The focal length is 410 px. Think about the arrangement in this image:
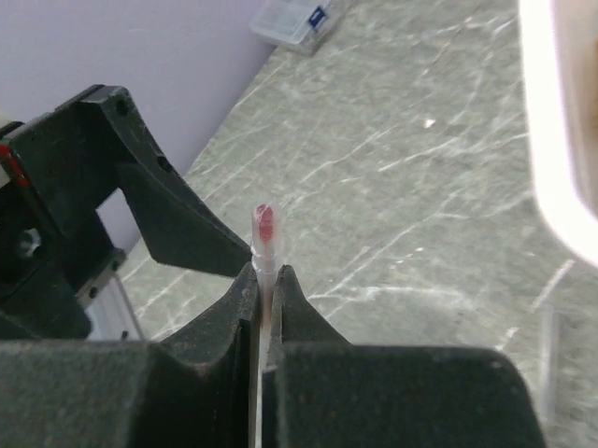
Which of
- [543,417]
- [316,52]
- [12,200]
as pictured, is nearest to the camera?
[12,200]

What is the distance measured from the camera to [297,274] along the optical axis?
444 mm

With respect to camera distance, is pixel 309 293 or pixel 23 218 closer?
pixel 23 218

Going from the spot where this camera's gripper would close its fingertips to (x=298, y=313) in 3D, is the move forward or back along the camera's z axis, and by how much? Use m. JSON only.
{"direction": "back", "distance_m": 0.053}

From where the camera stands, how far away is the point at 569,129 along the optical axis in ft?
0.552

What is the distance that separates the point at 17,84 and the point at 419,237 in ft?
1.687

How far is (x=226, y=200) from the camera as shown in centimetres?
56.7

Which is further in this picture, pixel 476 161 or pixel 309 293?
pixel 309 293

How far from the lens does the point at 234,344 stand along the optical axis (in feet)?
0.246

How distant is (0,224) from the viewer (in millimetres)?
160

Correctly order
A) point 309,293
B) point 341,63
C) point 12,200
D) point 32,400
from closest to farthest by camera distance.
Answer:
point 32,400
point 12,200
point 309,293
point 341,63

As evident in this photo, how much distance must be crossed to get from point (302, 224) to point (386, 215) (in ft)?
0.340

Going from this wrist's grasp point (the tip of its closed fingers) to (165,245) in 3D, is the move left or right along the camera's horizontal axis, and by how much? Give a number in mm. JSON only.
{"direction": "left", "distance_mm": 64}

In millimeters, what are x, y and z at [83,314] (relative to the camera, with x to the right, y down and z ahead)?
(-106, 44, 194)

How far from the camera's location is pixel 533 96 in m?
0.177

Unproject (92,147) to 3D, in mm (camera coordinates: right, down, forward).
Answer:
(-98, -36, 188)

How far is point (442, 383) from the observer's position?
0.032 meters

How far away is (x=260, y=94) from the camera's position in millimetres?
612

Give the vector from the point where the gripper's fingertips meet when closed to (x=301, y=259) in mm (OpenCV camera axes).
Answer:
(13, 22, 301)

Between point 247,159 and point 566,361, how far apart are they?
0.432m

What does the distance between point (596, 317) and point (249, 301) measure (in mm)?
283

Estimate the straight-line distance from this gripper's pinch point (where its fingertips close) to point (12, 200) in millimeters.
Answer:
114

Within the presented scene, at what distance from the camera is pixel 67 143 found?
176 millimetres

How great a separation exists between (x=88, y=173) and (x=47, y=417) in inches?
7.17

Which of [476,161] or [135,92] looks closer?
[476,161]

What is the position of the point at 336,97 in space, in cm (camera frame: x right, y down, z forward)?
(4.7, -15.9, 51.1)

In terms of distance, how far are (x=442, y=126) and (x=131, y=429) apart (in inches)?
16.69
